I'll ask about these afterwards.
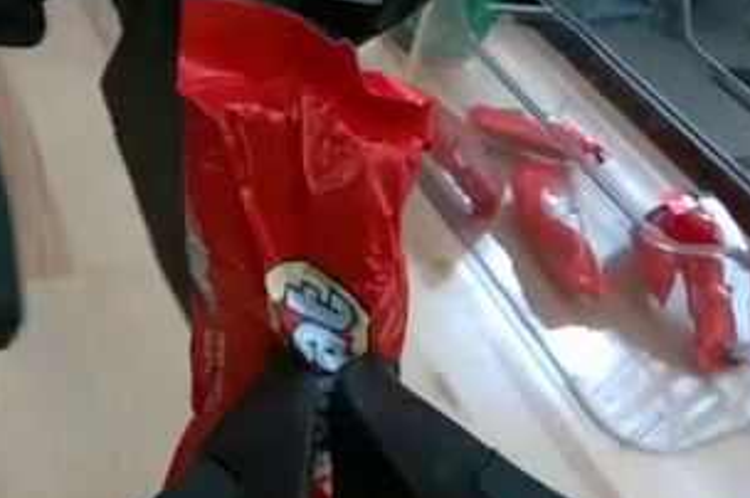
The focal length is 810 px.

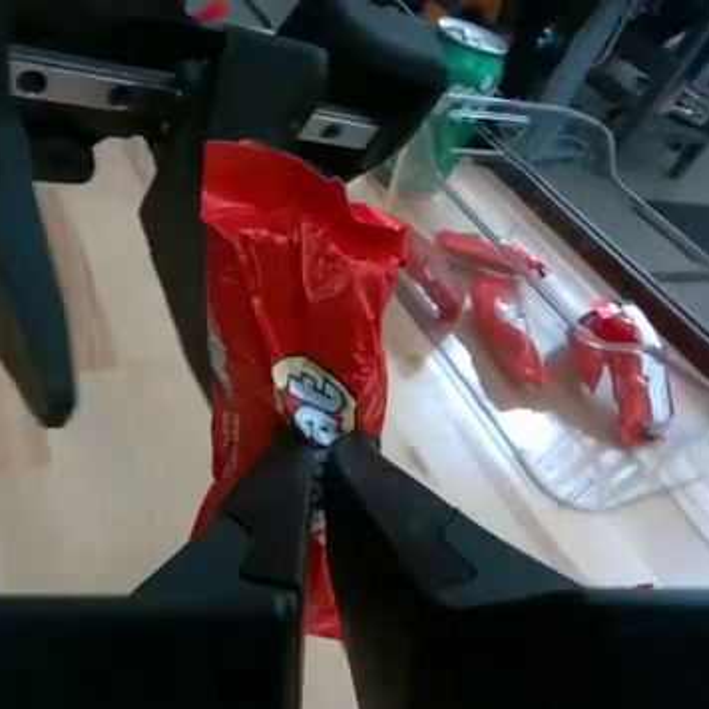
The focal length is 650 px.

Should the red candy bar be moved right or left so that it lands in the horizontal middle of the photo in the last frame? left
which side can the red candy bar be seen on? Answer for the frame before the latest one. right
